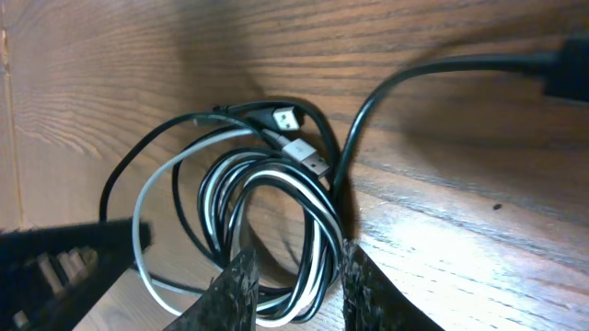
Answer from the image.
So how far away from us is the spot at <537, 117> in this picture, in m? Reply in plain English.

The distance from the camera to the spot at <537, 117> is 0.104m.

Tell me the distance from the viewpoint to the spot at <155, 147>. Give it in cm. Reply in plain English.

The spot at <155, 147> lies at roughly 27.5cm from the camera.

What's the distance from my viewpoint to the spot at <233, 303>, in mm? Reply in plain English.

Looking through the camera, the spot at <233, 303> is about 67mm away.

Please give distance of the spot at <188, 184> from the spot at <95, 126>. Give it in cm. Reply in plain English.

A straight line from the spot at <188, 184> to the spot at <95, 126> would be 20.6cm long.

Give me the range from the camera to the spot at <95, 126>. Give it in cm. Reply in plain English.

Measured from the camera, the spot at <95, 126> is 36.4cm away.

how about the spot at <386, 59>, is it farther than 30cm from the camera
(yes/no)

No

